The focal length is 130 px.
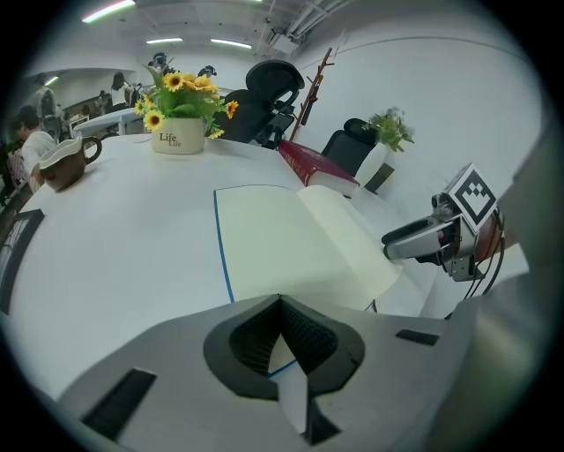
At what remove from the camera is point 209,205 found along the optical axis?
0.157 meters

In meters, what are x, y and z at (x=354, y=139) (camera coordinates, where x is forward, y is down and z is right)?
(0.834, -0.652, 0.556)

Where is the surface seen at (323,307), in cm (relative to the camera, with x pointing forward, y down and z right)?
(7.6, 5.4, 2.7)

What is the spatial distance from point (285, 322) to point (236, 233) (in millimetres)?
100

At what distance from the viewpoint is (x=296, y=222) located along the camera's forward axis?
192mm

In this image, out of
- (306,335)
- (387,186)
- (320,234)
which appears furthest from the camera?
(387,186)

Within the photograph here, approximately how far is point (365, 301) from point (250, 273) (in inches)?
5.47

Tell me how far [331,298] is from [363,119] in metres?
1.410

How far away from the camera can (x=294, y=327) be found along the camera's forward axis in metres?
0.075

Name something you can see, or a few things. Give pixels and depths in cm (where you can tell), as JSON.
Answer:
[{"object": "flower pot", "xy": [179, 132], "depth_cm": 19.2}, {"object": "brown jug", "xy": [63, 162]}, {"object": "notebook", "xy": [290, 234], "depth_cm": 17.0}]

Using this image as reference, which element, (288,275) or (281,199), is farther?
(281,199)

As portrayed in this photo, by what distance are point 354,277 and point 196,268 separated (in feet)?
0.588

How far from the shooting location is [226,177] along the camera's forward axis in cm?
21.9

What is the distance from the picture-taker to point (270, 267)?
0.128 meters

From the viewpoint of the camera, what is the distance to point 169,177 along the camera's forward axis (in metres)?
0.167

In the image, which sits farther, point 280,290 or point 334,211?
point 334,211

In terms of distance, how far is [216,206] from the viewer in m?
0.160

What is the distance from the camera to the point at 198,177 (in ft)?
0.628
